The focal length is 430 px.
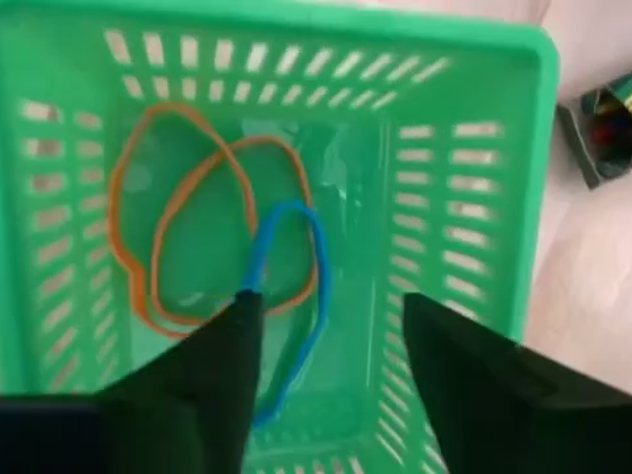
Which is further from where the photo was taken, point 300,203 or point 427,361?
point 300,203

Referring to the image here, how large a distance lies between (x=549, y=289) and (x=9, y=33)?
19.2 cm

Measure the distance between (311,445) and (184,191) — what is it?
0.10 metres

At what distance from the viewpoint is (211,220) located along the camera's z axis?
0.424ft

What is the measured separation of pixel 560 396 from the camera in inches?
2.32

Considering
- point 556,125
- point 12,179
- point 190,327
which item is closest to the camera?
point 12,179

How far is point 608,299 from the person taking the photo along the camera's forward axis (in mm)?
191

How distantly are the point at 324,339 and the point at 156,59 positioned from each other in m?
0.10

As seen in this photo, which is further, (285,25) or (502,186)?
(502,186)

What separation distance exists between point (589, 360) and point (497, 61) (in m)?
0.16

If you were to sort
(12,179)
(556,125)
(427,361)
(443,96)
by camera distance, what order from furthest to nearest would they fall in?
(556,125)
(443,96)
(427,361)
(12,179)

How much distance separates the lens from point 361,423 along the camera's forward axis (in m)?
0.16

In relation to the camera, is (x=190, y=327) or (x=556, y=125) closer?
(x=190, y=327)

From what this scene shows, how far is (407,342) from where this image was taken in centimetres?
10.3

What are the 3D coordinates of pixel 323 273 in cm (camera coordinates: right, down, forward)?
(0.2, 1.2, 14.5)

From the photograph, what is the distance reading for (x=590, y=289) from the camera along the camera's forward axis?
0.19m

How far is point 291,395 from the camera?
0.501 feet

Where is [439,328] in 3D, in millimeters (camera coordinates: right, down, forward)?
(24, 18, 86)

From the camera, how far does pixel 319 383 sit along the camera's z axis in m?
0.15

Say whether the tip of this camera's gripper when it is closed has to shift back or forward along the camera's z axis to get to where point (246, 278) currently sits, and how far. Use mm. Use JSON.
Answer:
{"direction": "forward", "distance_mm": 28}

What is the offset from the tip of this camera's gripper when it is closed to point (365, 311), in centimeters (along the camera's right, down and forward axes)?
(1.2, 0.7, 4.5)

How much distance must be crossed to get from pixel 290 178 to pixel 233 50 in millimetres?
56

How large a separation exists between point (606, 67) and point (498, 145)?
10.2 centimetres

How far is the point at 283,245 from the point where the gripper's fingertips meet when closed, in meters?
0.04

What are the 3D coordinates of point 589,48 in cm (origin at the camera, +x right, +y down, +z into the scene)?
(10.1, -7.0, 16.1)

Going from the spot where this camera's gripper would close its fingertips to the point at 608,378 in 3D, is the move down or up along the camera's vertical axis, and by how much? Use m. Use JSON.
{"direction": "down", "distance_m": 0.046}

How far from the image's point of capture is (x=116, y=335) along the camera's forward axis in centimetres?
12.3
